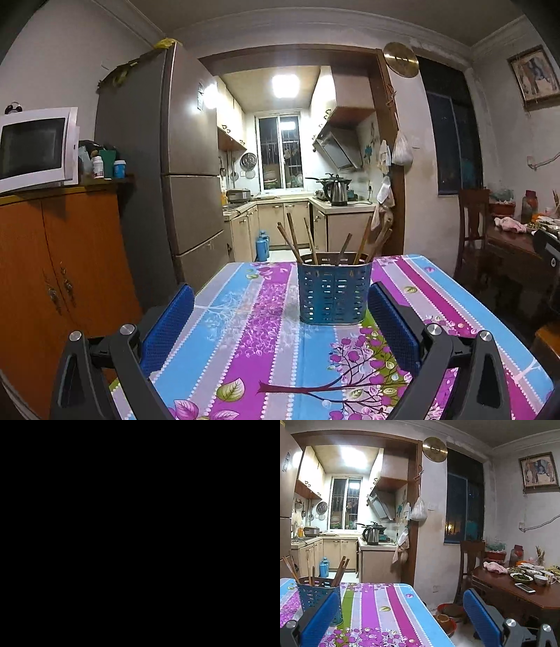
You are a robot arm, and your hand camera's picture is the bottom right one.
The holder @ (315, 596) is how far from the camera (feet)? roughly 1.1 feet
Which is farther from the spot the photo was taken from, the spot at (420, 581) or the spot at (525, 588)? the spot at (420, 581)
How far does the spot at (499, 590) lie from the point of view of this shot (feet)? roughly 2.7 feet
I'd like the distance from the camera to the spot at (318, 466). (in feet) roughly 7.4 feet
